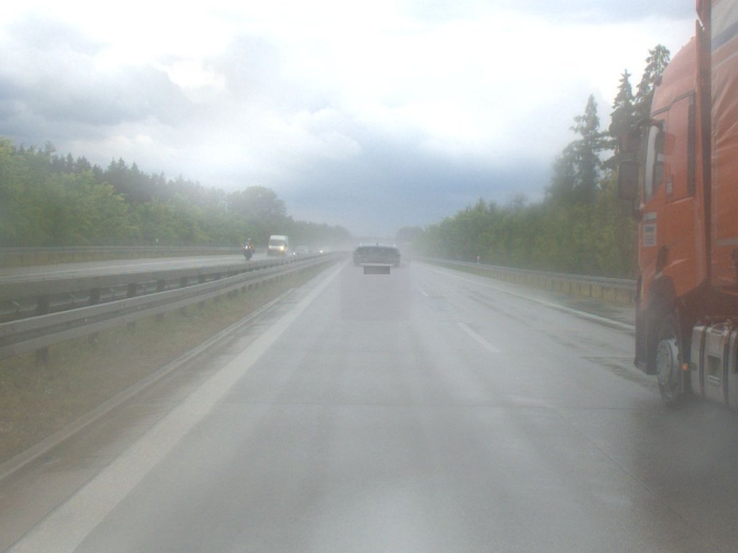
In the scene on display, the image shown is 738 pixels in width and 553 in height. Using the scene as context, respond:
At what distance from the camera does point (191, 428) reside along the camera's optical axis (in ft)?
28.5

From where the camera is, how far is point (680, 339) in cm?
902

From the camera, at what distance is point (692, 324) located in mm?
9194

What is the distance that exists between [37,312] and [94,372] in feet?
4.26

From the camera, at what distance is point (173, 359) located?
13.3 metres

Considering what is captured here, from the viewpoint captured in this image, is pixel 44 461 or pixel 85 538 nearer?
pixel 85 538

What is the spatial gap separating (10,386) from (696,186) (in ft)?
21.5

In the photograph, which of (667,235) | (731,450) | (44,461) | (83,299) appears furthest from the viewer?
(83,299)

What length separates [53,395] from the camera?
30.7 ft

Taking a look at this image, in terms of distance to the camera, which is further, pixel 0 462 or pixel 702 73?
pixel 702 73

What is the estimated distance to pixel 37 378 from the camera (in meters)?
10.3

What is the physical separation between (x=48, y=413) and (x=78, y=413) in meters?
0.28

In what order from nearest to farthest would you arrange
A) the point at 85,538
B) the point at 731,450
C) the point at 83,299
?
the point at 85,538
the point at 731,450
the point at 83,299

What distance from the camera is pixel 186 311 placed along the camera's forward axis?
19250mm

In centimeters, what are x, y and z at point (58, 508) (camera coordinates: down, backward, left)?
(128, -597, 179)

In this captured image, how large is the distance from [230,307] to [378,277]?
5.62 m

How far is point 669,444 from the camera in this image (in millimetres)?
8025

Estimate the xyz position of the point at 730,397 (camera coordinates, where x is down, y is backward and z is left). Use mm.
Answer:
(914, -8026, -2875)

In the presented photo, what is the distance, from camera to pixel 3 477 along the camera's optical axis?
268 inches

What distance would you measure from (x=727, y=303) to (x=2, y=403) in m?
6.00

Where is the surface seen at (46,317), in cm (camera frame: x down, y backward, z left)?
(42, -1105, 347)

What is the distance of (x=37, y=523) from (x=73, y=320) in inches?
211

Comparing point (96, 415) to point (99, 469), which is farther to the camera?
point (96, 415)
